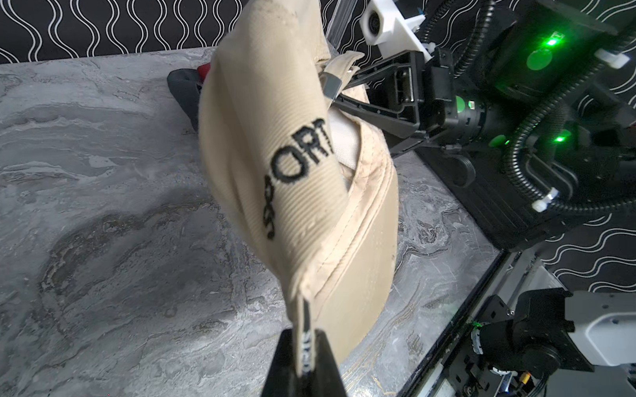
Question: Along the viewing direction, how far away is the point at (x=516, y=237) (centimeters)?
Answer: 55.3

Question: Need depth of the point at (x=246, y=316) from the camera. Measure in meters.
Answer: 0.344

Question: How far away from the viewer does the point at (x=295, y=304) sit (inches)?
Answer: 2.9

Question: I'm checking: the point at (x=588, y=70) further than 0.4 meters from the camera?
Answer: no

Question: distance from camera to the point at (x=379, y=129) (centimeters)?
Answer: 23.6

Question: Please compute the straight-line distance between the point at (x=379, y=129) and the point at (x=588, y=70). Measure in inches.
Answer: 5.9

